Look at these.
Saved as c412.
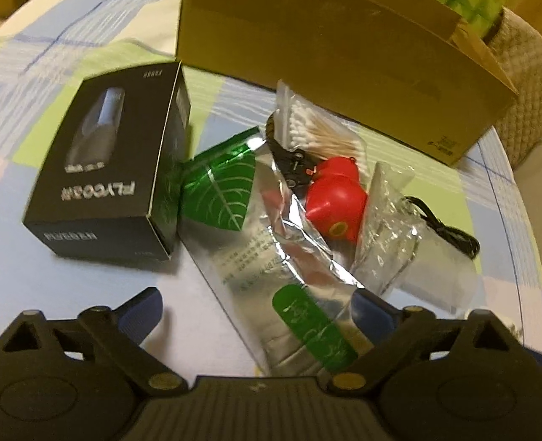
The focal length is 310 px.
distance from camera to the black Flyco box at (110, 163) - 5.7 inches
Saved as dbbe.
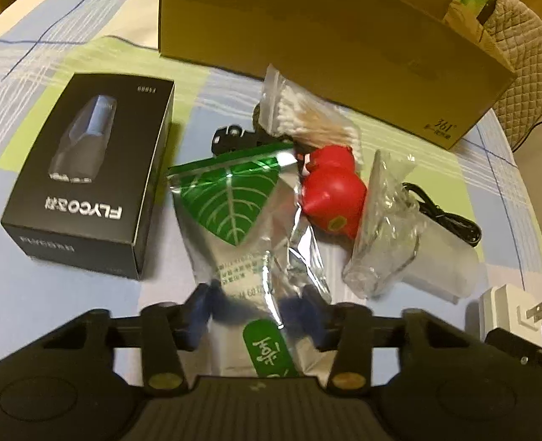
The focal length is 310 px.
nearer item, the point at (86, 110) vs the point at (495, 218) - the point at (86, 110)
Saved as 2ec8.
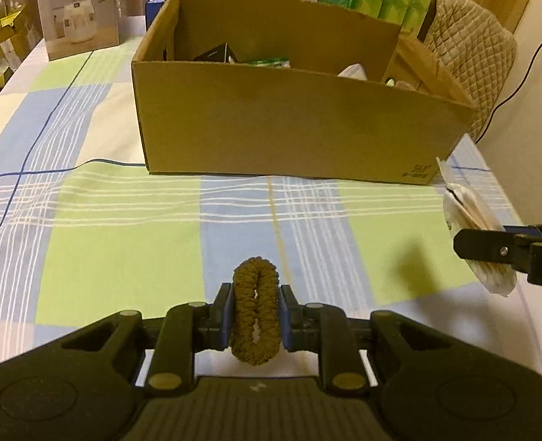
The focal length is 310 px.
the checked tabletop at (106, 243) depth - 9.8 inches
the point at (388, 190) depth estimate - 13.7 inches
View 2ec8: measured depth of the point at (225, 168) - 12.1 inches
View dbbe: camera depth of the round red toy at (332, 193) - 7.4 inches
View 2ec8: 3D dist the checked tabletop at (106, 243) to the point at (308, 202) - 7.8 inches
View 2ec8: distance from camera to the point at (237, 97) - 9.3 inches
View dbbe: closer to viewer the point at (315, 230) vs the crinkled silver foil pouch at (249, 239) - the crinkled silver foil pouch at (249, 239)
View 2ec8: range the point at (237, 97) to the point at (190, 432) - 9.2 inches
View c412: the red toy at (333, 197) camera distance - 7.8 inches
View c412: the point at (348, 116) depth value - 11.9 inches
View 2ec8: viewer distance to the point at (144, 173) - 11.8 inches
